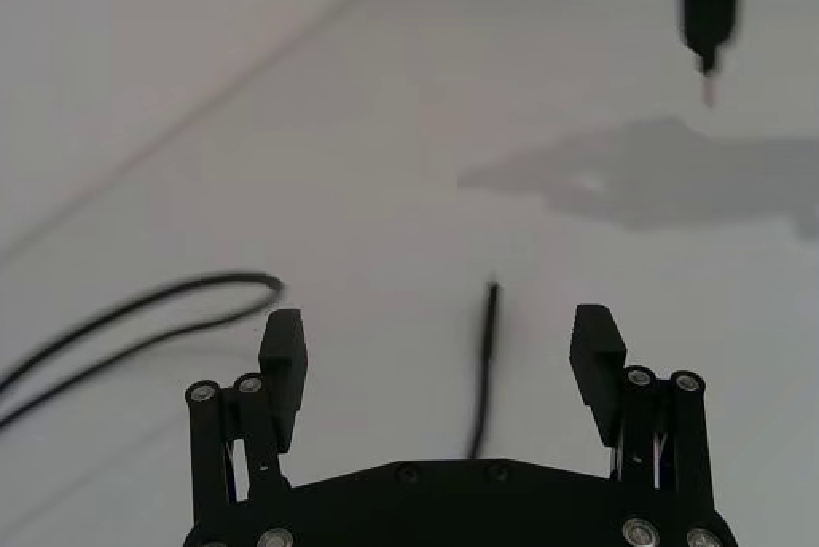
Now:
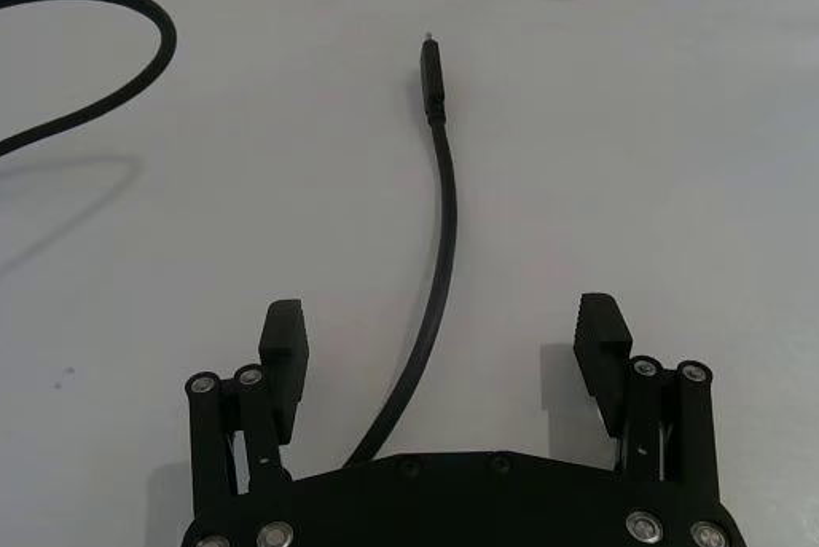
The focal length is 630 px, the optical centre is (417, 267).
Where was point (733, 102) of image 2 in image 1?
[768, 377]
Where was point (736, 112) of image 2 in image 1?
[768, 389]
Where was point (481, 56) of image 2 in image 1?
[542, 293]
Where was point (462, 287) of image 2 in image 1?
hidden
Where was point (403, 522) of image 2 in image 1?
on the gripper
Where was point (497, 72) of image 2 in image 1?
[552, 313]
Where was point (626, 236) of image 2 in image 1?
hidden
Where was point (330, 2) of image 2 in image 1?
[430, 220]
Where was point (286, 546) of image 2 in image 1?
on the gripper
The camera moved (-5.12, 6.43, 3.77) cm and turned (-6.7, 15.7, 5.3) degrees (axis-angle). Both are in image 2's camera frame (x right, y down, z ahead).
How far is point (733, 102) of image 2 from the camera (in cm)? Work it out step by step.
In image 1: (768, 377)
Lens distortion: small
Corrected for the turn = (768, 377) rotated by (6.7, -15.7, -5.3) degrees = (569, 273)
Disparity in y = 273 - 102 = 171 px
Pixels from centre = 273 - 267 = 6 px
Depth = (focal length × move down - pixels from centre × move ahead) / disparity = (630 × 6.43 - 6 × 3.77) / 171 = (4050.9 - 22.62) / 171 = 4028.28 / 171 = 23.6 cm
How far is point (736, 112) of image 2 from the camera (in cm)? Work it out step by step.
In image 1: (768, 389)
Lens distortion: small
Corrected for the turn = (768, 389) rotated by (6.7, -15.7, -5.3) degrees = (570, 283)
Disparity in y = 283 - 112 = 171 px
Pixels from centre = 283 - 267 = 16 px
Depth = (focal length × move down - pixels from centre × move ahead) / disparity = (630 × 6.43 - 16 × 3.77) / 171 = (4050.9 - 60.32) / 171 = 3990.58 / 171 = 23.3 cm
